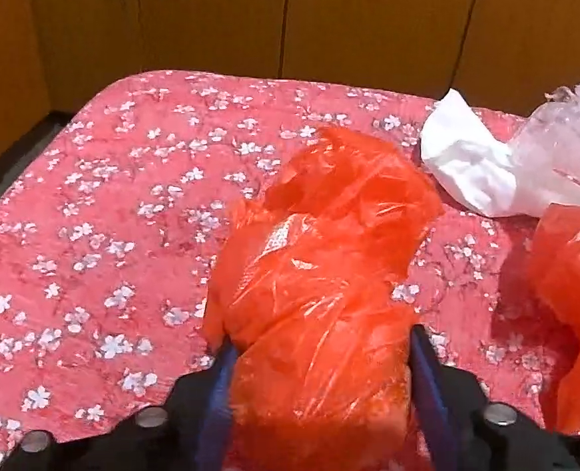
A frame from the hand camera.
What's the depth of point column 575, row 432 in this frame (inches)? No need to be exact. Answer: Approx. 4 inches.
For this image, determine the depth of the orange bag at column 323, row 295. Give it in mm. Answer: Approx. 106 millimeters.
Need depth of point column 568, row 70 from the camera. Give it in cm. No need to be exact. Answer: Approx. 69 centimeters.
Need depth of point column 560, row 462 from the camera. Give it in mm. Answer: Approx. 60 millimeters.
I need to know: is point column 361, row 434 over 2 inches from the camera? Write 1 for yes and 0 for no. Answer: 1
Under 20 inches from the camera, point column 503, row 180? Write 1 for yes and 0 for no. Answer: 1
